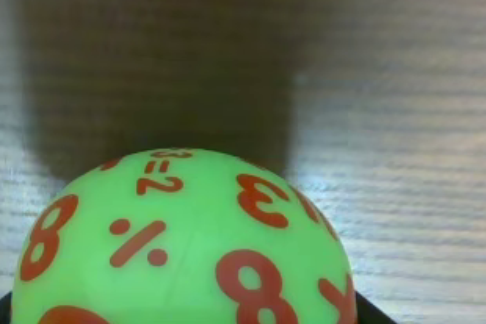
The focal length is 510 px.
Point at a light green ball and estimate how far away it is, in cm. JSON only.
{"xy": [184, 313], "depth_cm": 6.7}
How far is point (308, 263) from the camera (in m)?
0.076
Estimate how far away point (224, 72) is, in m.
0.113
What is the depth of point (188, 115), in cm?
11.6
